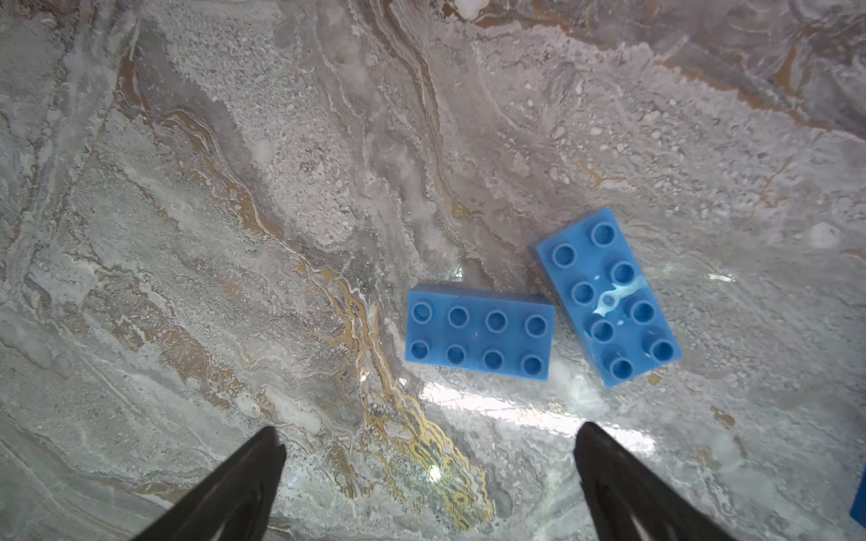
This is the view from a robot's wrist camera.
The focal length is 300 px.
the blue lego block at (482, 331) depth - 132 mm.
width of the blue lego block at (482, 331) in scene - 33 mm.
the blue lego block at (482, 331) measured length - 63 mm.
